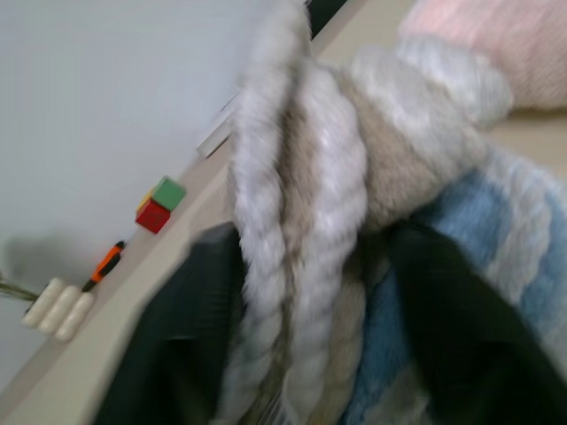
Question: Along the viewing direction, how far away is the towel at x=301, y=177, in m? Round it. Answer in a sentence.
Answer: Relative to the camera, the towel at x=301, y=177 sits at a depth of 0.08 meters.

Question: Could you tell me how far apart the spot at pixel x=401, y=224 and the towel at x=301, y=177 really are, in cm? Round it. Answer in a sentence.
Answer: As the crow flies, the spot at pixel x=401, y=224 to the towel at x=301, y=177 is 3 centimeters.

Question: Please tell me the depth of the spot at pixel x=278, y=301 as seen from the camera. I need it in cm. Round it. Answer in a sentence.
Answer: Relative to the camera, the spot at pixel x=278, y=301 sits at a depth of 8 centimeters.

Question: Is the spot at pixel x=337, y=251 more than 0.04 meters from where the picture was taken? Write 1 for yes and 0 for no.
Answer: 1

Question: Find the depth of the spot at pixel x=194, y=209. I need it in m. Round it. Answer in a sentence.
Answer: Looking through the camera, the spot at pixel x=194, y=209 is about 0.50 meters away.

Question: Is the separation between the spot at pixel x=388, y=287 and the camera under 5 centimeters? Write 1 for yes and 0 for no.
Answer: 0

